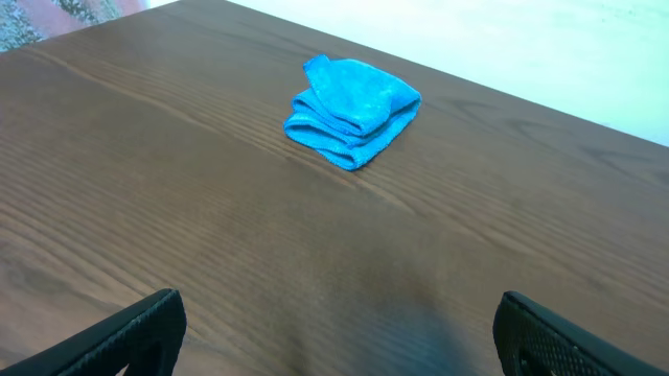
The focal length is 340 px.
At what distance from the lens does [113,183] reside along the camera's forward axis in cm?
29.0

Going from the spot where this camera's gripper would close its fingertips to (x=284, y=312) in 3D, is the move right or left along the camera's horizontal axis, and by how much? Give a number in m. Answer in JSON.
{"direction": "left", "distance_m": 0.035}

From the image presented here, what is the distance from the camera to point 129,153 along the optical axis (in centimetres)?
31.8

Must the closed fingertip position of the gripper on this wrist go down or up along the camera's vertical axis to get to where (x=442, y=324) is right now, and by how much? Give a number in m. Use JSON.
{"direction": "down", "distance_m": 0.065}

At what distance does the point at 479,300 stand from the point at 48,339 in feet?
0.954

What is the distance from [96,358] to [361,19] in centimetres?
63.6

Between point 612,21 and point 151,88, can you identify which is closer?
point 151,88

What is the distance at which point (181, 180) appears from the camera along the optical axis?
0.304 m

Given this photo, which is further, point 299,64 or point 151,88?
point 299,64

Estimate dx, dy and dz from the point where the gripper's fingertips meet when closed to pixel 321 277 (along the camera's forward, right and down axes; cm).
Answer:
(16.3, -1.1, 3.4)

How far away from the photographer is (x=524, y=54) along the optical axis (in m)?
0.538

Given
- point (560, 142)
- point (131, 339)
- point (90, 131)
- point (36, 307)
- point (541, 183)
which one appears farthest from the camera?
point (560, 142)

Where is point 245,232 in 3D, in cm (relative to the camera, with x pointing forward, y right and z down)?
(27.6, -7.5, 3.6)

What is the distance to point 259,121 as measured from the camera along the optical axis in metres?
0.387

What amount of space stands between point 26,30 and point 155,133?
20.11 inches

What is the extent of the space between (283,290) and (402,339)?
0.296 ft

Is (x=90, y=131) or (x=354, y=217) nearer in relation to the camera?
(x=354, y=217)

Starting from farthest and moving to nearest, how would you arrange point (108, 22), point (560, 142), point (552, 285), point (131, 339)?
point (108, 22)
point (560, 142)
point (552, 285)
point (131, 339)

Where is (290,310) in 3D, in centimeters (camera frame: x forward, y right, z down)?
(23.6, -3.3, 8.5)

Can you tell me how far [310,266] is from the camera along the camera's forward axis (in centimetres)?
26.3

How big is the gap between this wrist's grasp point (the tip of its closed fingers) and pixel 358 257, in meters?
0.184

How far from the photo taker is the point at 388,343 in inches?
9.07

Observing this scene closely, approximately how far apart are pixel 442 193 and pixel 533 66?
34.8 centimetres

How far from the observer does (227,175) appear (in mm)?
318

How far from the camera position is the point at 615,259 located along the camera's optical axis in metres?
0.322

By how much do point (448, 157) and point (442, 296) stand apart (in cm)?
18.6

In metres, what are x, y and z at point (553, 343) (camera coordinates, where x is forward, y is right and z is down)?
(0.070, 0.045, 0.032)
